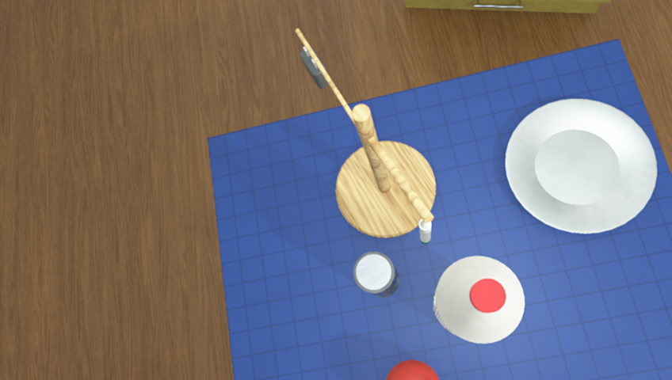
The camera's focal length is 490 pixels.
Okay, how far behind the bottle at pixel [479, 300] does the plate at pixel [581, 165] sit? (in cm) Reply in plain English.
=> From the viewpoint, the plate at pixel [581, 165] is farther than the bottle at pixel [479, 300] by approximately 31.2 centimetres.
I'm checking: the charger at pixel [314, 68] further than 31 centimetres from the camera? Write 1 for yes and 0 for no.
=> 1
Compute the depth of the marker at pixel [425, 232] in camera coordinates. (in cm) Reply in plain English.
=> The estimated depth of the marker at pixel [425, 232] from the camera is 56.0 centimetres.
Answer this for the image: the surface at [560, 47] closer to the camera than the surface at [395, 283]? Write 1 for yes and 0 for no.
=> 0
What's the depth of the surface at [498, 207] in this frame? (in cm) Reply in plain English.
=> From where the picture was taken, the surface at [498, 207] is about 75.6 centimetres away.
Which is farther out, the surface at [43, 36] or the surface at [616, 221]? Reply in plain English.
=> Of the pair the surface at [43, 36] and the surface at [616, 221], the one farther out is the surface at [43, 36].
How far is the bottle at pixel [479, 300] from the marker at pixel [425, 232]? (in cm) Reply in plain English.
=> Going straight from the bottle at pixel [479, 300] to the marker at pixel [425, 232] covers 13.8 centimetres.
Between the plate at pixel [581, 165] and the charger at pixel [314, 68], how far is it? (in cm) Reply in plain English.
=> The distance separating the charger at pixel [314, 68] and the plate at pixel [581, 165] is roughly 42.9 centimetres.
